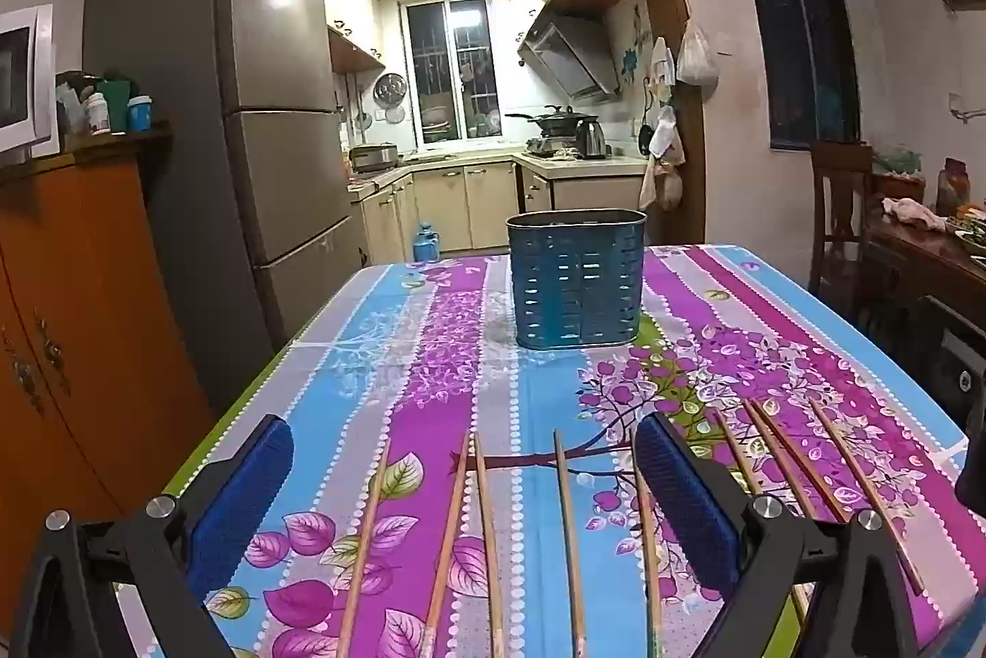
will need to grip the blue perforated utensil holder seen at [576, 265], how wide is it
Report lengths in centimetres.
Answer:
~14.6 cm
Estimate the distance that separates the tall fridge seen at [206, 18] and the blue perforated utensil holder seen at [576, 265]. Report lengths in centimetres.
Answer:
~95.7 cm
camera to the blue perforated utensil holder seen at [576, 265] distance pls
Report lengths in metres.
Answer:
~0.444 m
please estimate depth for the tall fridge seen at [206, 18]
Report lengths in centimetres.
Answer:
~69.5 cm
